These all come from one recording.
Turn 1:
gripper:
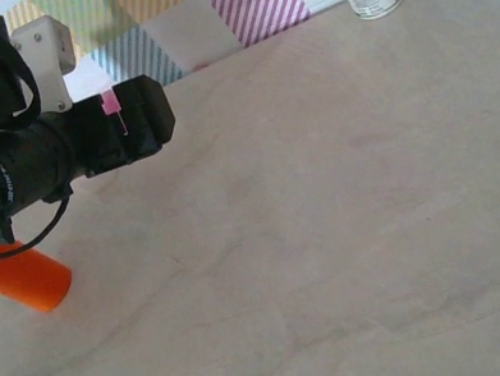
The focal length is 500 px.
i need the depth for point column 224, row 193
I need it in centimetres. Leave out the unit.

45.9

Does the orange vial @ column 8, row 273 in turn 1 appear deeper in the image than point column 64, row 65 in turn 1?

yes

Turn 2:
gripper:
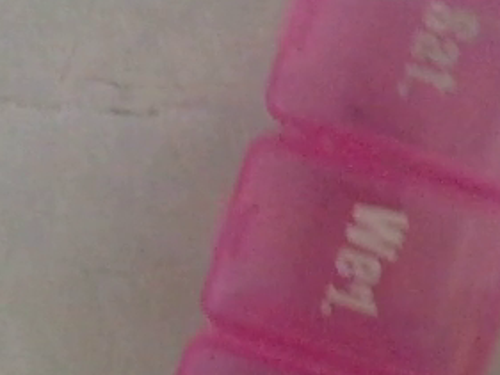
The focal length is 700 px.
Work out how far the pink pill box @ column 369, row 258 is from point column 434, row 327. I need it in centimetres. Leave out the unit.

1.3

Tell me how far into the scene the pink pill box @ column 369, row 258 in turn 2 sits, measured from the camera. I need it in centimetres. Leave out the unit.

9.1

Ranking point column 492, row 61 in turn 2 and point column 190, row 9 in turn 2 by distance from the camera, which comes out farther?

point column 190, row 9 in turn 2

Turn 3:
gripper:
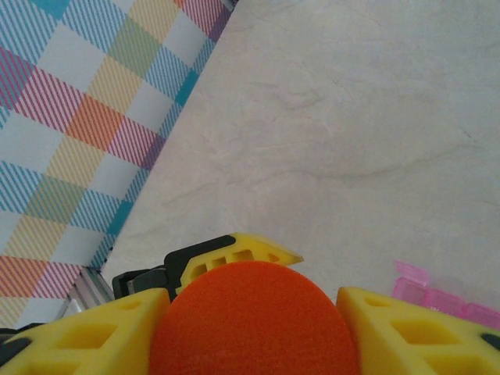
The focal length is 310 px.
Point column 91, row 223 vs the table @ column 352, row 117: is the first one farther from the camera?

yes

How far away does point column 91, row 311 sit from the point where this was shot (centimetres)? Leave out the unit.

7.5

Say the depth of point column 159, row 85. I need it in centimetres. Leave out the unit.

68.8

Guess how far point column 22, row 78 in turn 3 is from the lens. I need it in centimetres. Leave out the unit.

51.8

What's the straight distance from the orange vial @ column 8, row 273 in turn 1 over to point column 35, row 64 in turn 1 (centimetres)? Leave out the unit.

20.2

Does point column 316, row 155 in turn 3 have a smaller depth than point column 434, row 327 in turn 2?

no

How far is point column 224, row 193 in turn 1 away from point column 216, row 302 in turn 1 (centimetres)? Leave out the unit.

10.7

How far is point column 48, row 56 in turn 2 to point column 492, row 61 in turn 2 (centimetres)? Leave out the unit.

7.0

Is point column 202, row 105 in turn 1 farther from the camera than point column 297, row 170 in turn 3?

yes

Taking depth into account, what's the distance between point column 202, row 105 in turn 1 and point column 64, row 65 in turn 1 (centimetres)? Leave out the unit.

17.5

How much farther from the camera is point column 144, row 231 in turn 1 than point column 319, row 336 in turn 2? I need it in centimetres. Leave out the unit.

40.3

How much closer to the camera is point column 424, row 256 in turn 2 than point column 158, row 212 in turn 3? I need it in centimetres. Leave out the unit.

50.8

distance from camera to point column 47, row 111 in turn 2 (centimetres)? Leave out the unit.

11.7

